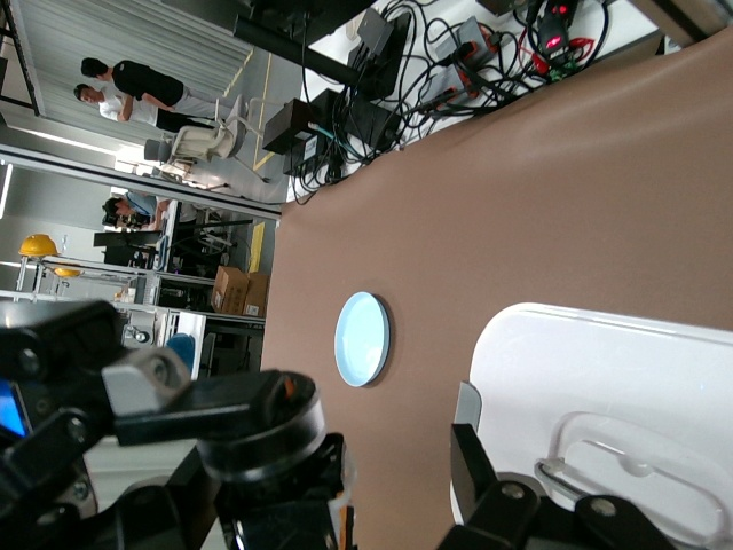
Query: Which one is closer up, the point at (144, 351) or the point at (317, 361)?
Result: the point at (144, 351)
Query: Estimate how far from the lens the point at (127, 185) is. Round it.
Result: 128 cm
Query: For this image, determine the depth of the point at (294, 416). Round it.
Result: 13 cm
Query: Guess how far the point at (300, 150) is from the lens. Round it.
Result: 124 cm
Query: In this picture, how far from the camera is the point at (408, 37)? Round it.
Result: 92 cm
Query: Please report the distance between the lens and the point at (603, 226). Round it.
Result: 50 cm
